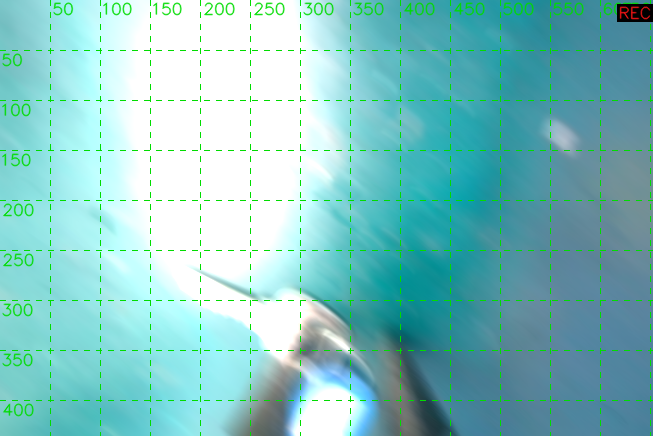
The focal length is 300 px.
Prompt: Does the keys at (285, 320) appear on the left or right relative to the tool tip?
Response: left

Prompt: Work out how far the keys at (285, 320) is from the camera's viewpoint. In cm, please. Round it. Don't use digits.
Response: ten centimetres

